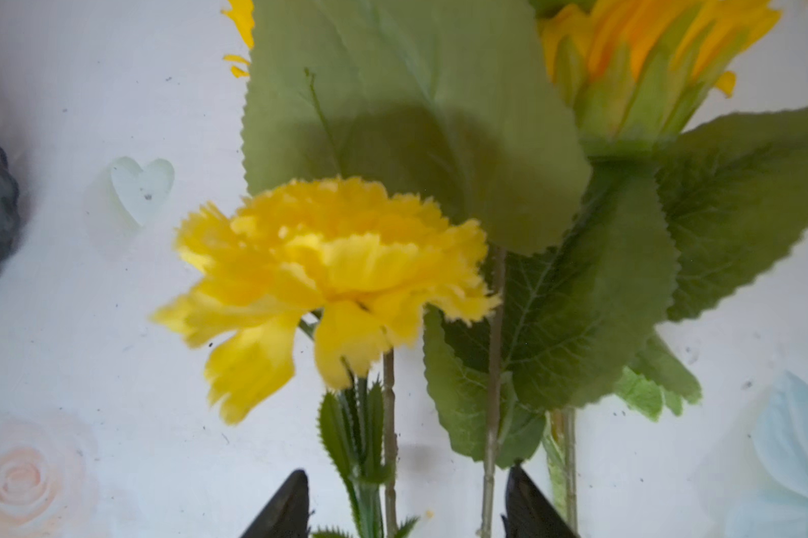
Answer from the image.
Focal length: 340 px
> State the distance between the gripper fingertips and the sunflower at (655, 48). Reply in plain English.
I estimate 12.6 centimetres.
